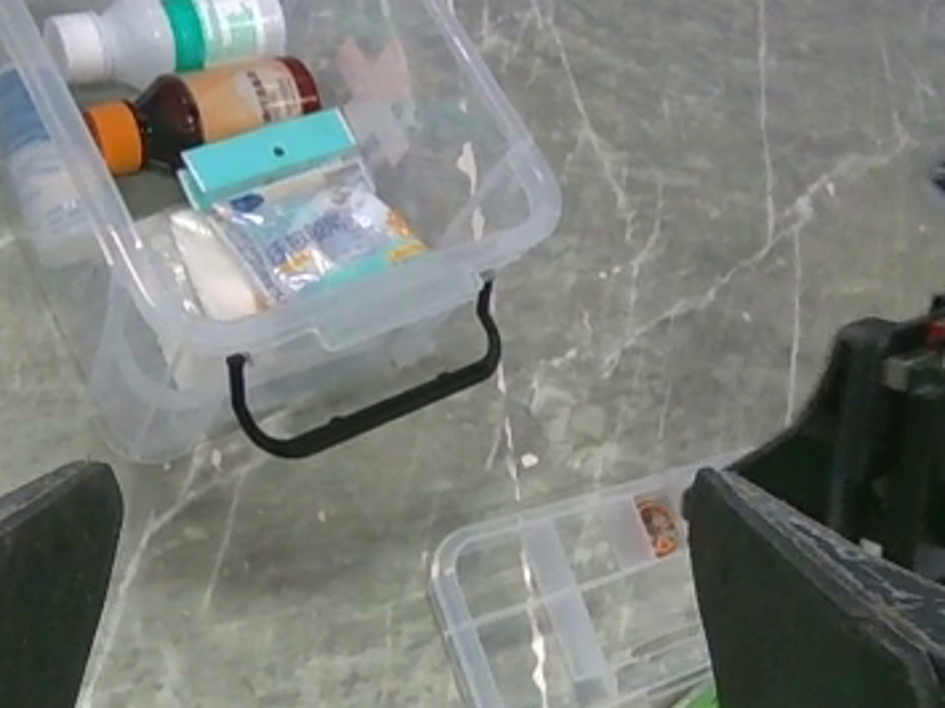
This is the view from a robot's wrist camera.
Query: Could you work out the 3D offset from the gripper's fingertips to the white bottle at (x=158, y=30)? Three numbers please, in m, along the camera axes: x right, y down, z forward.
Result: (-0.122, -0.161, 0.295)
